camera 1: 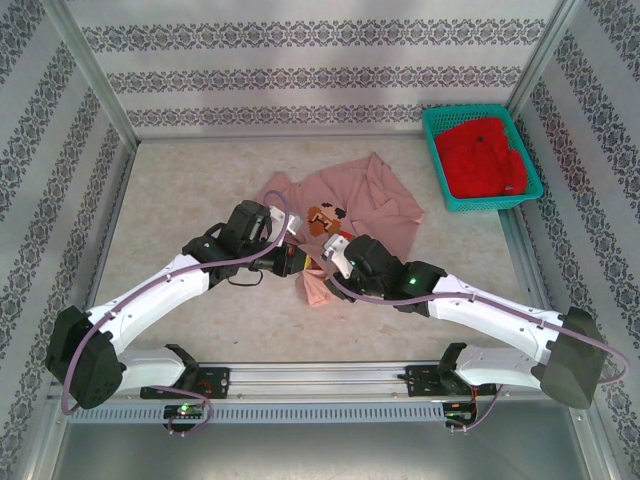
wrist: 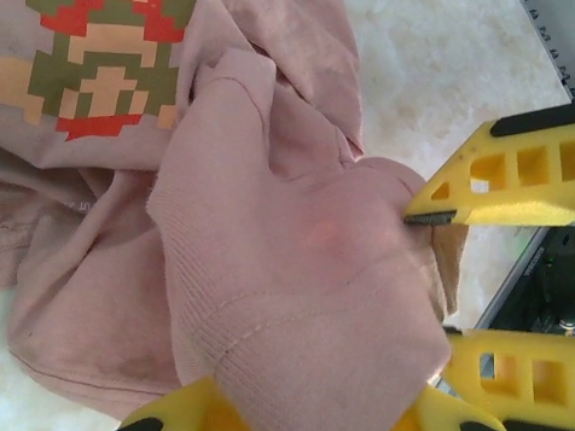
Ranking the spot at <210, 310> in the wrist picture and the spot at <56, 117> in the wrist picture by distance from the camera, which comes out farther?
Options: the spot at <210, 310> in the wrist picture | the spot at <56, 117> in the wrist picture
the spot at <56, 117> in the wrist picture
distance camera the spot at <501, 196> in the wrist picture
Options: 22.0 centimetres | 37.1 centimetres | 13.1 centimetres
13.1 centimetres
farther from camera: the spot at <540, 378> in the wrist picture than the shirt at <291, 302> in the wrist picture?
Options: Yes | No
Yes
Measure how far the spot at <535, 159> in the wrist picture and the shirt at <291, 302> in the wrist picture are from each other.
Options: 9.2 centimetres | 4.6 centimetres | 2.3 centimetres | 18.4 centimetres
9.2 centimetres
